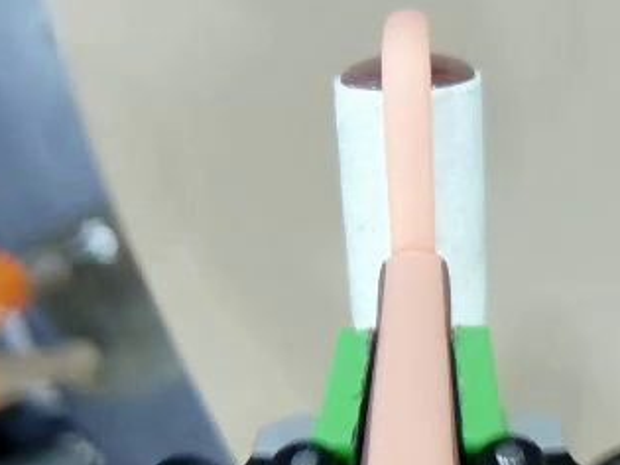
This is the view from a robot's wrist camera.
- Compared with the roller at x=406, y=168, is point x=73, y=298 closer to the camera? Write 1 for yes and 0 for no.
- 0
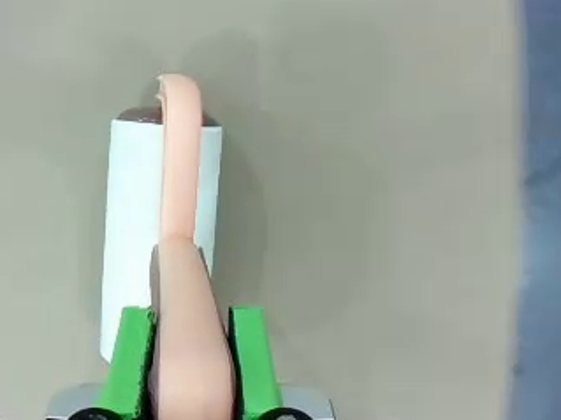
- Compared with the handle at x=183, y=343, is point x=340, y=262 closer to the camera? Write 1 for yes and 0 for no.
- 0
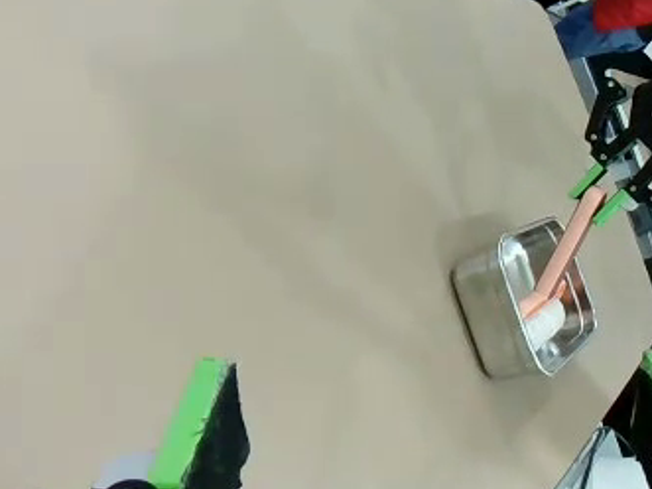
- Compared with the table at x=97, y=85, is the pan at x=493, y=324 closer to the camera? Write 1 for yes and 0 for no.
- 0
